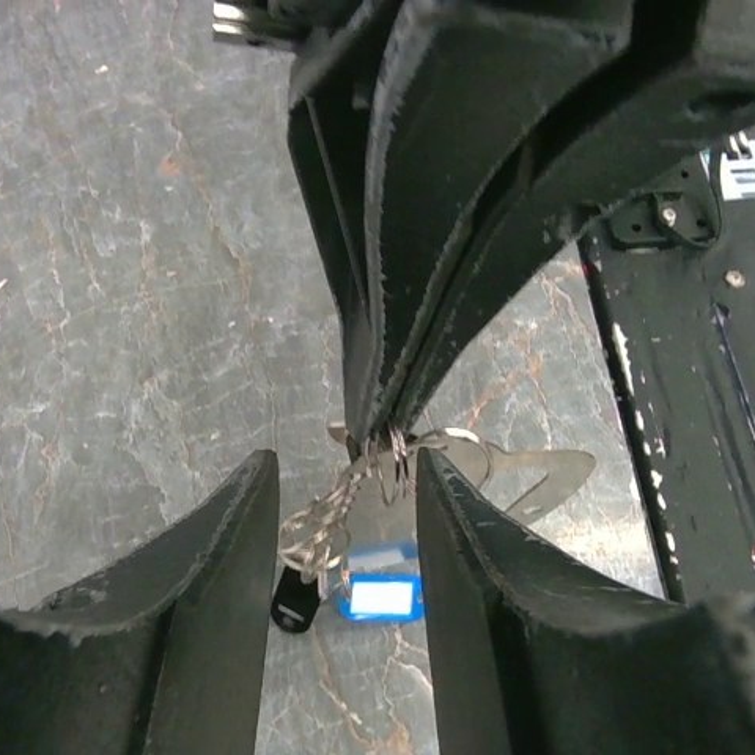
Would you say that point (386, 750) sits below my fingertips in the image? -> Yes.
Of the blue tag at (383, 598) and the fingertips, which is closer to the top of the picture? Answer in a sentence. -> The fingertips are closer to the top edge than the blue tag at (383, 598).
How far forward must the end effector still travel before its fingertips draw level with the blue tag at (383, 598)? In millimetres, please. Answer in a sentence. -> The axial distance from the jaws to the blue tag at (383, 598) is 41 mm.
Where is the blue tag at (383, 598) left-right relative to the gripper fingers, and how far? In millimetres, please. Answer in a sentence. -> The lateral shift required before the jaws line up with the blue tag at (383, 598) is 16 mm right.
